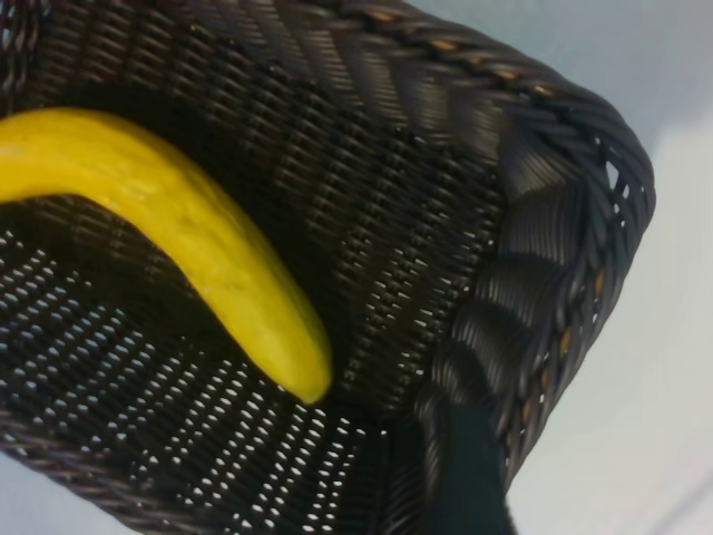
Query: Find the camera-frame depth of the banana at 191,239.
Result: Approximately 24.6cm
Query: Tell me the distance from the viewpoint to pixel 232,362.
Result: Approximately 28.2cm
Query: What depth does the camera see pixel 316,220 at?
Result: Approximately 27.5cm
